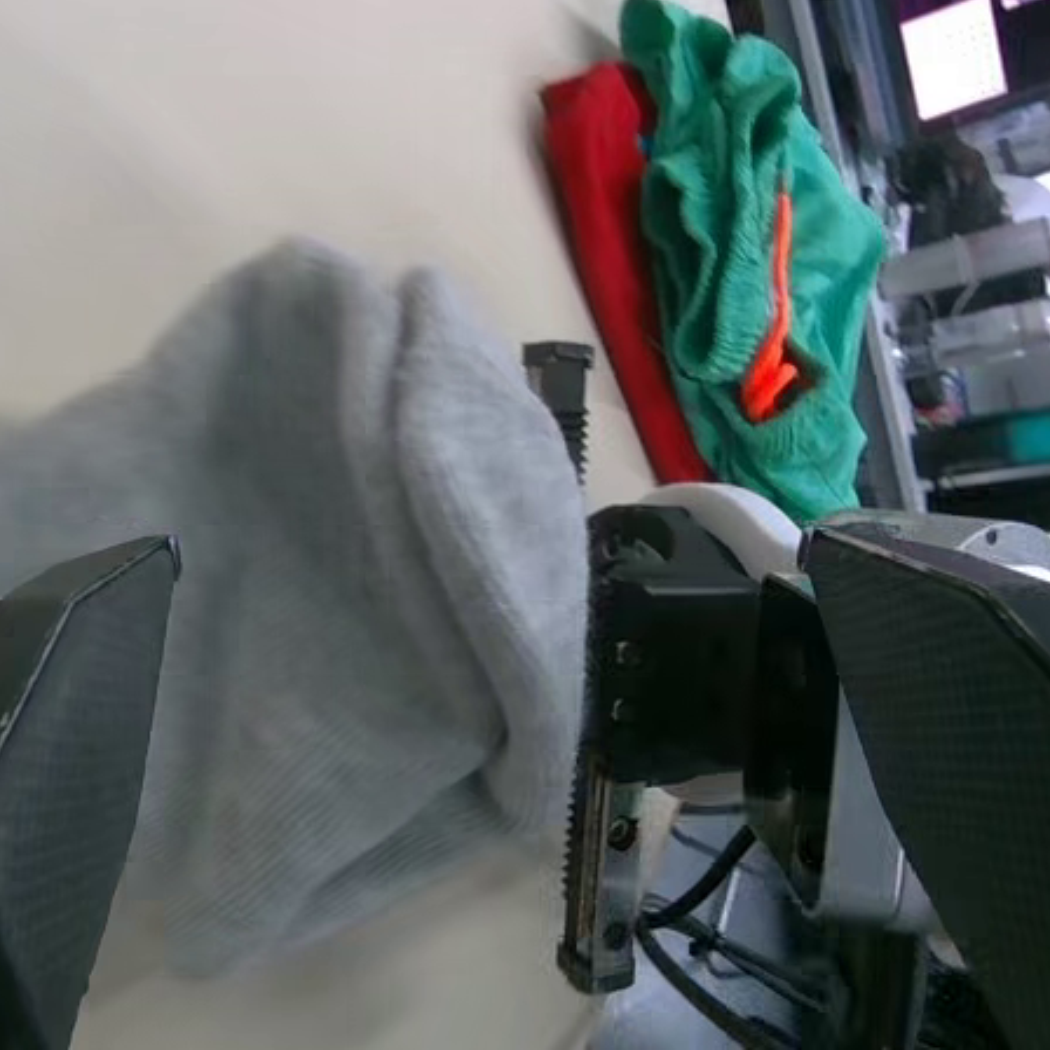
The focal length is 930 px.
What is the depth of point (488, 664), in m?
0.113
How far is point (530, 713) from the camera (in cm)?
11.2
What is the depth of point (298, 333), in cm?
13.2
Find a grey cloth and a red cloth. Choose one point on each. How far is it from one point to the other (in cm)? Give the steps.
Grey cloth: pixel (432, 676), depth: about 11.7 cm
Red cloth: pixel (601, 111), depth: about 37.3 cm
Offset in the image plane: about 19.3 cm
Depth offset = 37.3 - 11.7 = 25.6 cm
Distance = sqrt(offset in the image plane^2 + depth offset^2) = sqrt(19.3^2 + 25.6^2) = 32.1 cm
